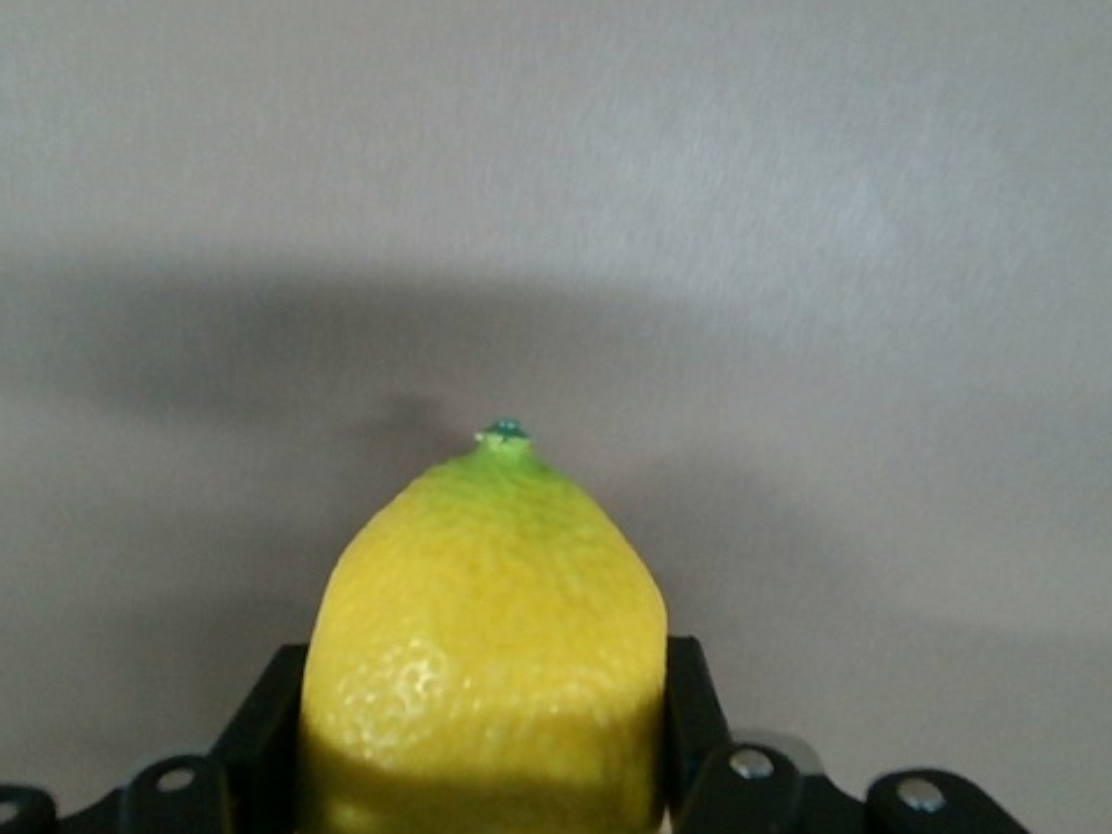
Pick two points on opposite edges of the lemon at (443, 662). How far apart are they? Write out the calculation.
Actual size ~ 5.3 cm
Endpoints: (309, 662), (663, 662)
Size in pixels = 663 - 309 = 354 px
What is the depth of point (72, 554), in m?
0.204
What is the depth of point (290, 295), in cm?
19.7
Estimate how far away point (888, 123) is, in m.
0.191
